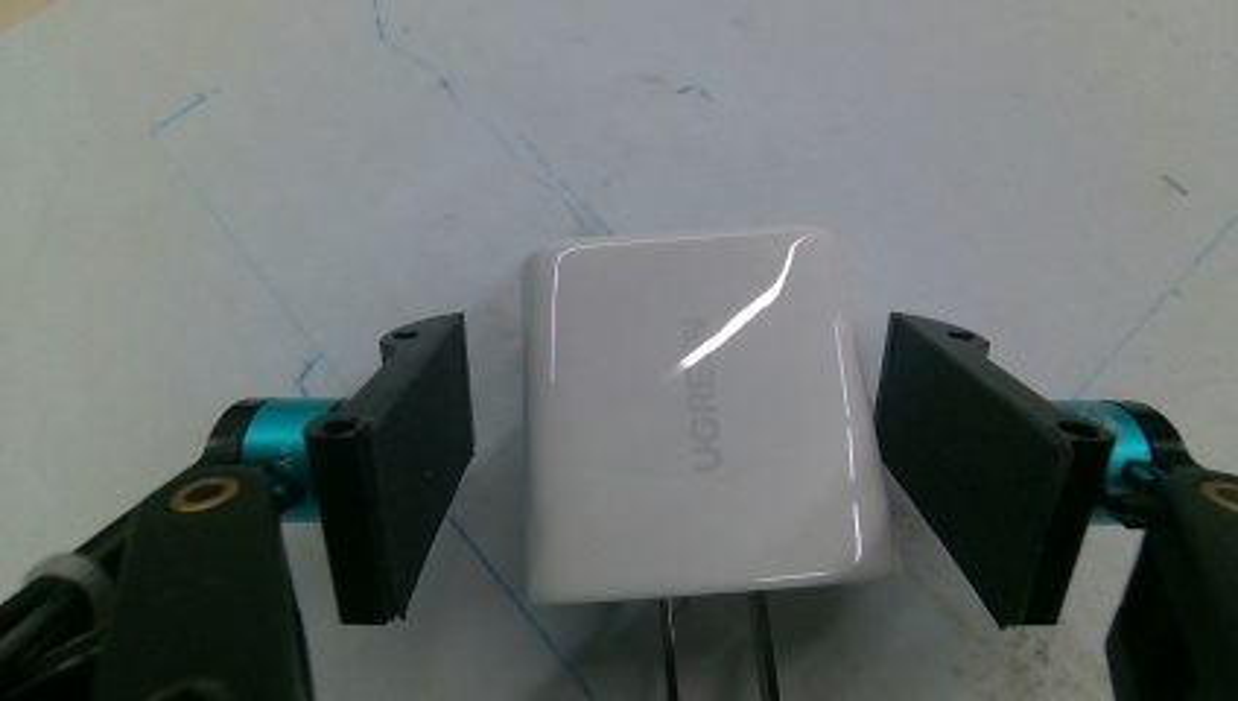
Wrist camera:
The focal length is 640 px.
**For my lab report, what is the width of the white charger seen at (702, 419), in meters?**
Maybe 0.043 meters.

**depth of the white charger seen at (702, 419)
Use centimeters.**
The depth is 8.0 centimeters.

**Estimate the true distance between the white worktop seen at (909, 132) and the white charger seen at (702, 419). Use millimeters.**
Close to 86 millimeters.

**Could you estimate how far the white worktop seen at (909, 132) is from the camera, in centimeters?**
That's 12.8 centimeters.

